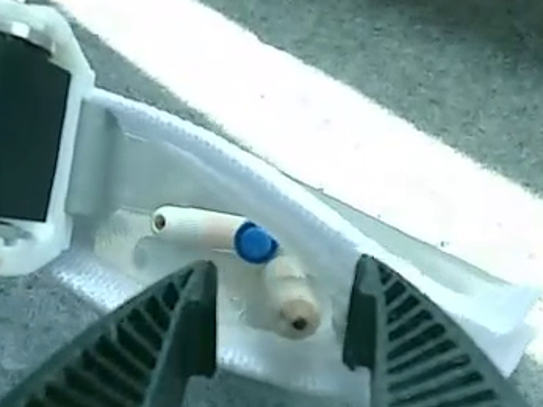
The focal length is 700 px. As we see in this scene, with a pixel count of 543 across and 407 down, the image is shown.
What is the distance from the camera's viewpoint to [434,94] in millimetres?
393

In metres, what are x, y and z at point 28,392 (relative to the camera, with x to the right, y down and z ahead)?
(-0.031, 0.024, 0.092)

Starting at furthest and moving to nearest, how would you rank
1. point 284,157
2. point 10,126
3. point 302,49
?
point 302,49 > point 284,157 > point 10,126

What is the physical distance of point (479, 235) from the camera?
0.35 metres

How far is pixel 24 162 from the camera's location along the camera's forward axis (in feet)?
0.41

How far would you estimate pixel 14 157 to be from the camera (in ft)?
0.41

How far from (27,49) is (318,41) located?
314mm

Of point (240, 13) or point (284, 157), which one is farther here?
point (240, 13)

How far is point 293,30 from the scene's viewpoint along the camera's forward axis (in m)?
0.43

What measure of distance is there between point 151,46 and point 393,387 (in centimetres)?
36.5

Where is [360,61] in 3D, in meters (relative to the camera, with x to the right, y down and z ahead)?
(0.053, -0.083, 0.409)

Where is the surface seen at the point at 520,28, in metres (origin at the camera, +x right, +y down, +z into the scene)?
(0.148, -0.104, 0.414)

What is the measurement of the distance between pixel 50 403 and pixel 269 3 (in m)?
0.38

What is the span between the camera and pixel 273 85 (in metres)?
0.40

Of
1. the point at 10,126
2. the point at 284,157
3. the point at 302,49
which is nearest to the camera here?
the point at 10,126

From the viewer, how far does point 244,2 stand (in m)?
0.44

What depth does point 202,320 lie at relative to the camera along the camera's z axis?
0.12 metres

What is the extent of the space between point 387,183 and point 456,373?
27.1 cm

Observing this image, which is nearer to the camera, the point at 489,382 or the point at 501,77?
the point at 489,382

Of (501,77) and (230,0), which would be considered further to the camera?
(230,0)

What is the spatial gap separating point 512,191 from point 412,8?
5.48 inches

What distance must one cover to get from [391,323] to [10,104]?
7.3cm

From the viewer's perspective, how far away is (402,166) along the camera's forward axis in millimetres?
369
